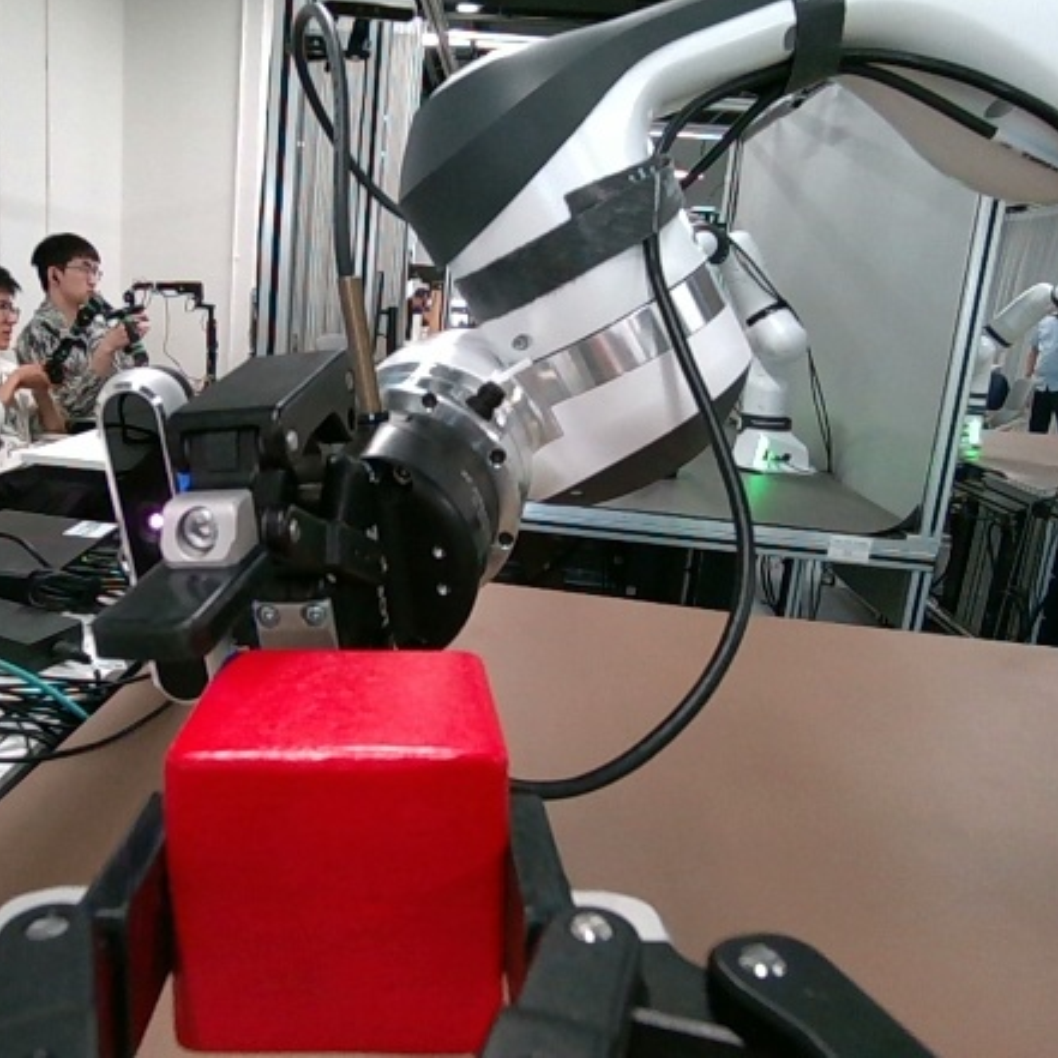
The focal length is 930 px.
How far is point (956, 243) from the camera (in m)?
2.07
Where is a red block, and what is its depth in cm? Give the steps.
Position in the image: (337, 812)
Opposite edges: (166, 852), (505, 852)
Apparent size = 505 - 166 = 339 px
True size: about 5.0 cm
Distance = focal length * true size / apparent size = 930 * 5.0 / 339 = 13.7 cm
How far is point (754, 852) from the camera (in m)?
0.72
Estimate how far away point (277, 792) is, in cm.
13.5
